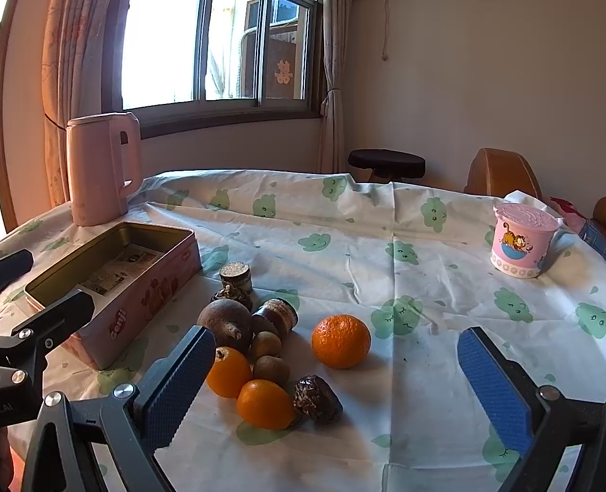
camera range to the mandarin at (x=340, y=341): 8 inches.
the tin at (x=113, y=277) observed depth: 13 inches.
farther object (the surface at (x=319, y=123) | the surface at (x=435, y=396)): The surface at (x=319, y=123).
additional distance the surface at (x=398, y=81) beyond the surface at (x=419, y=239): 67 inches.
